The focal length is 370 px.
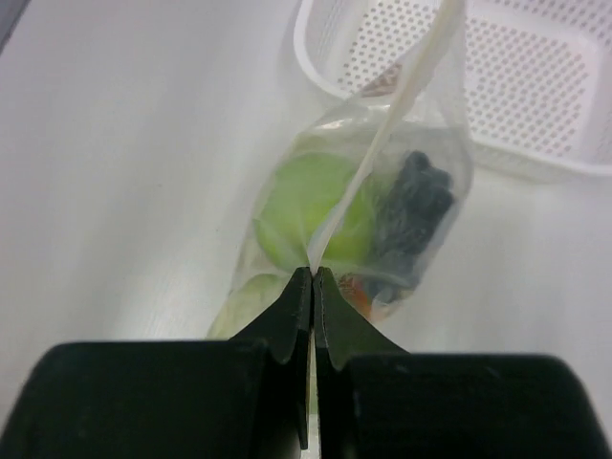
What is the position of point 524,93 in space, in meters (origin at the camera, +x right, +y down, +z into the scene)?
(0.241, -0.155, 0.417)

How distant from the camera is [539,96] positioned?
1.364ft

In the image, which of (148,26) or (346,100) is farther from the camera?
(148,26)

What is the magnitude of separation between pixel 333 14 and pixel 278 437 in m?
0.454

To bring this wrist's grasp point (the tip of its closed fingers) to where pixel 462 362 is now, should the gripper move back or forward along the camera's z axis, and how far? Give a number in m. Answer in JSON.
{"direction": "back", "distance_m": 0.116}

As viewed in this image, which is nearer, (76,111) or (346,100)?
(346,100)

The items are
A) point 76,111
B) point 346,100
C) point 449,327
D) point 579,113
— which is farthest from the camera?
point 76,111

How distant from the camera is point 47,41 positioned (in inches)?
18.52

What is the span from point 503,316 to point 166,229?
1.188ft

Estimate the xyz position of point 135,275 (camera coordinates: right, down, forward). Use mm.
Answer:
(-188, 49, 398)

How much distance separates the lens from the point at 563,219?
387 mm

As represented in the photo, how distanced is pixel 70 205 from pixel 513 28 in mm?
553

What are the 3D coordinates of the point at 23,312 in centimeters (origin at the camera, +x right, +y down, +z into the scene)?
(-30.8, 8.8, 39.5)

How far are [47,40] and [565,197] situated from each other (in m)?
0.645

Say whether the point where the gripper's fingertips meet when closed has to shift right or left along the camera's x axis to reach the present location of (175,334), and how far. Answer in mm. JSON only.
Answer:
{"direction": "left", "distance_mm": 140}

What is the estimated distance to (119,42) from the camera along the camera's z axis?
1.525 ft

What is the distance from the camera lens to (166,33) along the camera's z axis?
464mm

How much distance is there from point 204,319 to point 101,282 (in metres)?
0.121

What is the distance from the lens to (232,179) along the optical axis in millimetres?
416

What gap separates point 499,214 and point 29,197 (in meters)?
0.524

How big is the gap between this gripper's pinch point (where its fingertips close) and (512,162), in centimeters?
29.3

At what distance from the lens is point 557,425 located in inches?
1.16

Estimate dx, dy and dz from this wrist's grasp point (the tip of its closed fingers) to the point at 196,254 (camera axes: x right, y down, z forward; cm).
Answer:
(-12.3, 0.7, 25.1)

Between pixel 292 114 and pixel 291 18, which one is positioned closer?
pixel 292 114

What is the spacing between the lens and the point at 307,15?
1.182ft

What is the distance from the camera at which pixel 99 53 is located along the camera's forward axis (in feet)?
1.518

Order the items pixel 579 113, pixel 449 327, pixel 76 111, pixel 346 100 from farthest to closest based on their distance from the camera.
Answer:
1. pixel 76 111
2. pixel 579 113
3. pixel 449 327
4. pixel 346 100
